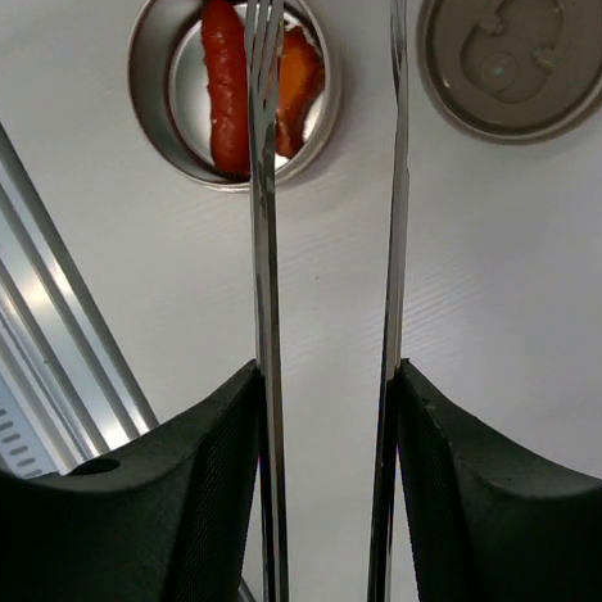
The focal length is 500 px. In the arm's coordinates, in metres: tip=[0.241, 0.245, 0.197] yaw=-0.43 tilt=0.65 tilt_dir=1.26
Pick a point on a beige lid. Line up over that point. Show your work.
Beige lid: pixel (521, 62)
Going straight down, the gripper lands at: (356, 264)
Error right in the picture ≈ 0.092 m
Error up in the picture ≈ 0.120 m
Picture right, in the arm's axes = (cos(yaw), sin(yaw)) = (cos(-0.43), sin(-0.43)) = (0.909, -0.417)
Picture up, in the arm's axes = (-sin(yaw), cos(yaw)) = (0.417, 0.909)
Move = error right × picture right + error up × picture up = 0.092 × (0.909, -0.417) + 0.120 × (0.417, 0.909) = (0.134, 0.071) m
New position = tip + move = (0.241, 0.245) + (0.134, 0.071) = (0.375, 0.316) m
Distance to move = √(0.134² + 0.071²) = 0.152 m
Lined up before the move (within 0.02 m)? 0.152 ≥ 0.02, so no
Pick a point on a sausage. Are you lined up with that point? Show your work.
Sausage: pixel (225, 59)
Going straight down, the gripper lands at: (356, 264)
Error right in the picture ≈ -0.072 m
Error up in the picture ≈ 0.117 m
Picture right, in the arm's axes = (cos(yaw), sin(yaw)) = (cos(-0.43), sin(-0.43)) = (0.909, -0.417)
Picture up, in the arm's axes = (-sin(yaw), cos(yaw)) = (0.417, 0.909)
Move = error right × picture right + error up × picture up = -0.072 × (0.909, -0.417) + 0.117 × (0.417, 0.909) = (-0.017, 0.136) m
New position = tip + move = (0.241, 0.245) + (-0.017, 0.136) = (0.224, 0.381) m
Distance to move = √((-0.017)² + 0.136²) = 0.137 m
Lined up (within 0.02 m)? 0.137 ≥ 0.02, so no
